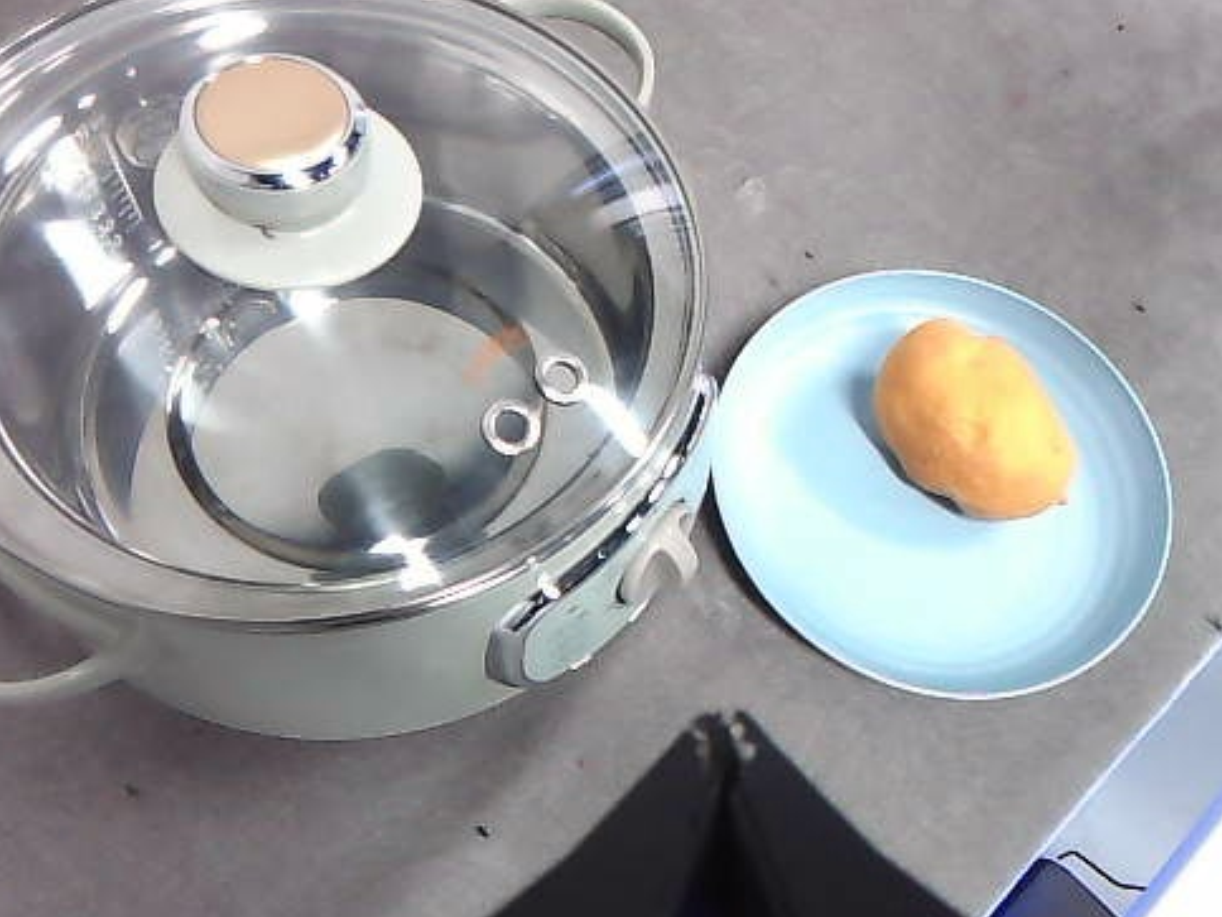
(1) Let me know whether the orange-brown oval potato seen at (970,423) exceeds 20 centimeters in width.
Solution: no
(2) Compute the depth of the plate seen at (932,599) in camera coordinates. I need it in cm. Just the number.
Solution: 47.9
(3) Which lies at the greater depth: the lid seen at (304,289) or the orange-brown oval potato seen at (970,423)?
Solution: orange-brown oval potato
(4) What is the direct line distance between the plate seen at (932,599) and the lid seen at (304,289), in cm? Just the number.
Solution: 27.8
